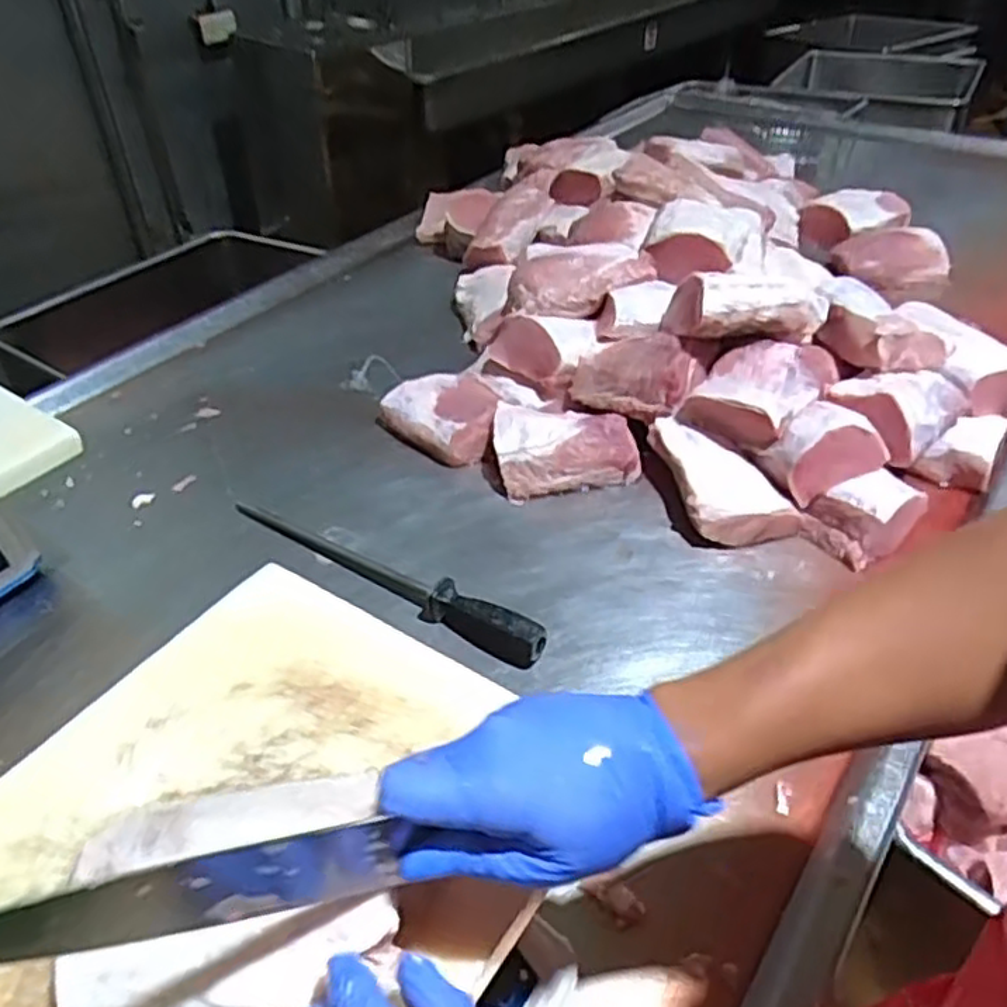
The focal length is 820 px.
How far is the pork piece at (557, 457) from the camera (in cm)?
97.0
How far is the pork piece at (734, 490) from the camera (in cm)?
90.3
